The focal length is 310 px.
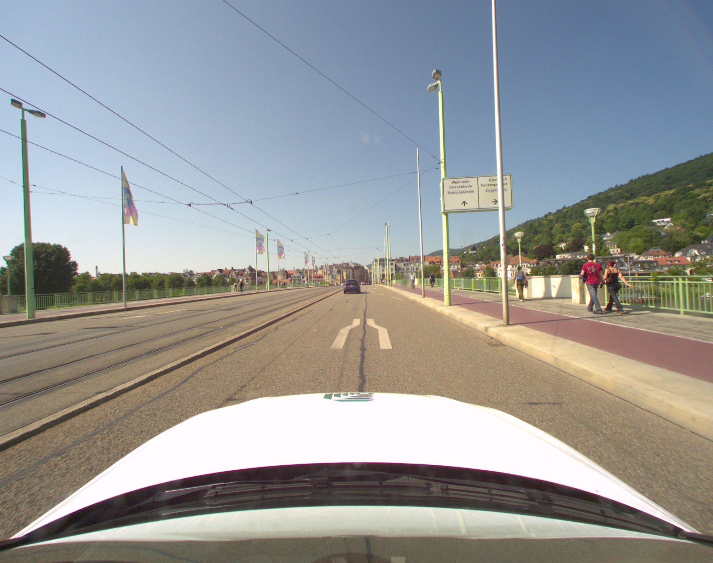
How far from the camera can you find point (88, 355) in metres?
6.19

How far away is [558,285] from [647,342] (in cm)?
1036

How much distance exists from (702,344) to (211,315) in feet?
47.4

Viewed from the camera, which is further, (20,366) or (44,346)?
(44,346)

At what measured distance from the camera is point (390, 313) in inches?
537

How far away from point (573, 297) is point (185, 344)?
1368cm

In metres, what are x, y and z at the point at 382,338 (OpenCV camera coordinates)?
(0.65, 1.42, 7.77)

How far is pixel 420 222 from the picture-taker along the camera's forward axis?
66.8 ft

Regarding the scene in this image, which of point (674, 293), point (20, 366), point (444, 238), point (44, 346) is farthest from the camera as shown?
point (444, 238)

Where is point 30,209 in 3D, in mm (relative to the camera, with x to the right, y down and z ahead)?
(-16777, -3655, 14978)

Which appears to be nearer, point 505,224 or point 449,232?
point 505,224

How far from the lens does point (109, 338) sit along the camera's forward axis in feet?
26.6

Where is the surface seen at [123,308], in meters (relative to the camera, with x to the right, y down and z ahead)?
(-15.87, 1.85, 20.16)

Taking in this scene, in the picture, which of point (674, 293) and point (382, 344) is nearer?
point (382, 344)

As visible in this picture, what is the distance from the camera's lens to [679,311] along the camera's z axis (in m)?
8.58

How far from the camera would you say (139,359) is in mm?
5746

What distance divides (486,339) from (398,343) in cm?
223

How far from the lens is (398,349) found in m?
6.56

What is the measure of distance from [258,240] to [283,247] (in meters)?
12.2

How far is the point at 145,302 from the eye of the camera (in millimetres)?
25783

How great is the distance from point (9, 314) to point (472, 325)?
24.7 m

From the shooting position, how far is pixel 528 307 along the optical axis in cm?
1189

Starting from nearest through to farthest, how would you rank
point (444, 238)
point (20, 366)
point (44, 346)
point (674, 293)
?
point (20, 366) < point (44, 346) < point (674, 293) < point (444, 238)
